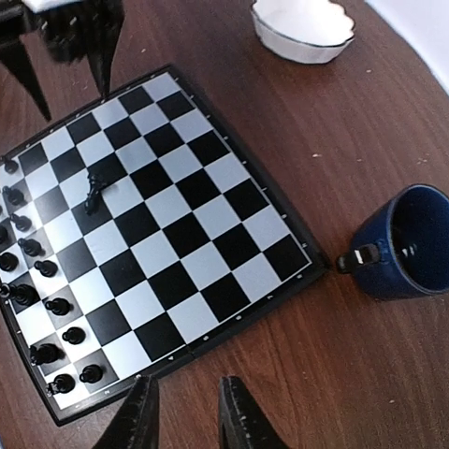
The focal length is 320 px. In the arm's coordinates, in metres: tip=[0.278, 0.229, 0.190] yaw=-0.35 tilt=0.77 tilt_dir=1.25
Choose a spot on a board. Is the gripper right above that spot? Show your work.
Board: pixel (194, 245)
Going straight down, the gripper lands at: (194, 358)
Gap right in the image ≈ 0.001 m
Gap up in the image ≈ 0.095 m
Image right, in the arm's axes = (cos(yaw), sin(yaw)) = (cos(-0.35), sin(-0.35)) = (0.939, -0.343)
Image up, in the arm's axes = (-sin(yaw), cos(yaw)) = (0.343, 0.939)
Move = gap right · image right + gap up · image up = 0.001 · (0.939, -0.343) + 0.095 · (0.343, 0.939) = (0.034, 0.089) m
Target = tip + move = (0.278, 0.229) + (0.034, 0.089) = (0.312, 0.318) m
Distance to move = √(0.034² + 0.089²) = 0.095 m
Lined up (within 0.02 m)? 0.095 ≥ 0.02, so no
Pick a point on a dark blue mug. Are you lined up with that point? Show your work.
Dark blue mug: pixel (410, 250)
Going straight down, the gripper lands at: (194, 358)
Gap right in the image ≈ 0.219 m
Gap up in the image ≈ 0.081 m
Image right, in the arm's axes = (cos(yaw), sin(yaw)) = (cos(-0.35), sin(-0.35)) = (0.939, -0.343)
Image up, in the arm's axes = (-sin(yaw), cos(yaw)) = (0.343, 0.939)
Move = gap right · image right + gap up · image up = 0.219 · (0.939, -0.343) + 0.081 · (0.343, 0.939) = (0.233, 0.001) m
Target = tip + move = (0.278, 0.229) + (0.233, 0.001) = (0.511, 0.230) m
Distance to move = √(0.233² + 0.001²) = 0.233 m
Lined up (within 0.02 m)? 0.233 ≥ 0.02, so no
